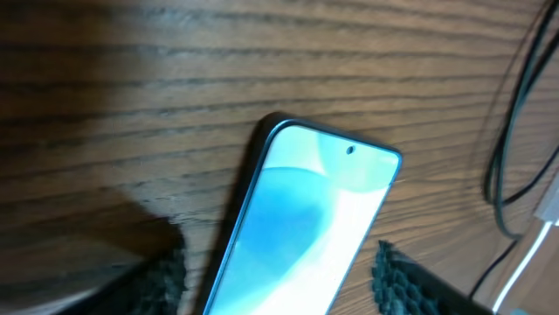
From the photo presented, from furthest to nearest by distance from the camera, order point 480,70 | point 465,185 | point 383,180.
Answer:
point 465,185
point 480,70
point 383,180

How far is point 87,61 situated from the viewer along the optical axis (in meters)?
0.064

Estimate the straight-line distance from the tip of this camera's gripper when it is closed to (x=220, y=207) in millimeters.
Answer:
26

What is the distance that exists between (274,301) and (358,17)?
0.116 m

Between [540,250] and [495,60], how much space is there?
1.844 feet

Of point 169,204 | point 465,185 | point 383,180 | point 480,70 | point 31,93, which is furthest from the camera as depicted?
point 465,185

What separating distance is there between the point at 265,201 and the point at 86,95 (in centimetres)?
5.9

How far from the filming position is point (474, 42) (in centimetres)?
13.9

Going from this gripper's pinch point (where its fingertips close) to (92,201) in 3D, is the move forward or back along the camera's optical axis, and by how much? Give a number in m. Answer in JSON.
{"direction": "back", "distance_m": 0.019}

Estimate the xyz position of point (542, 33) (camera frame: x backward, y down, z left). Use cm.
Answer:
(-16.6, -7.3, -15.5)

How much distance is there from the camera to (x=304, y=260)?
0.120 meters

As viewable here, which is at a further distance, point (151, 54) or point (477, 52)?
point (477, 52)

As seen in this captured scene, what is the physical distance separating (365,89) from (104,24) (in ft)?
0.292

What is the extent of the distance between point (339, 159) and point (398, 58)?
5.0 cm

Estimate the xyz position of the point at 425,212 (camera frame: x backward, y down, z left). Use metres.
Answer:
(-0.189, 0.036, -0.097)

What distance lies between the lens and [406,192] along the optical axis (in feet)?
0.539

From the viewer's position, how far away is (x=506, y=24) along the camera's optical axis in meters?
0.148

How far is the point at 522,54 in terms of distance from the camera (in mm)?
171

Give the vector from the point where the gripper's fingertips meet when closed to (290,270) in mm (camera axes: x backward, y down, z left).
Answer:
(-22, 13, -5)

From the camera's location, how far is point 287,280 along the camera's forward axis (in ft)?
0.392

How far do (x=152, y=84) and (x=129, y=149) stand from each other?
0.018 meters

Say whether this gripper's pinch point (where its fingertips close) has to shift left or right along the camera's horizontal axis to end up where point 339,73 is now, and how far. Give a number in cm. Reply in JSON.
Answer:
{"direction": "right", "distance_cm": 2.2}

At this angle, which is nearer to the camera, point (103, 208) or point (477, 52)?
point (103, 208)

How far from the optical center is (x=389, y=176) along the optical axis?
126 mm

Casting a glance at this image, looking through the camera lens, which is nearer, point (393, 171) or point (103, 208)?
point (103, 208)

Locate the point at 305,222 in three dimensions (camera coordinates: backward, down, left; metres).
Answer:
(-0.110, 0.025, -0.010)

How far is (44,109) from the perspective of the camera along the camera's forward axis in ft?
0.207
